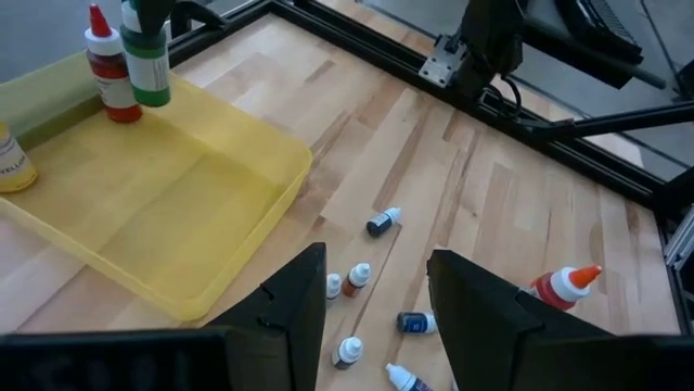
If the photo is cropped starting at the upper edge, would the yellow-labelled bottle @ x=17, y=172 be removed before the red-capped bottle @ x=104, y=48? Return JSON. Answer: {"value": "no"}
If a printer prints this photo starting from its top edge, which of the red-capped bottle @ x=104, y=48 or the yellow-labelled bottle @ x=17, y=172 gets printed first? Return JSON. Answer: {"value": "the red-capped bottle"}
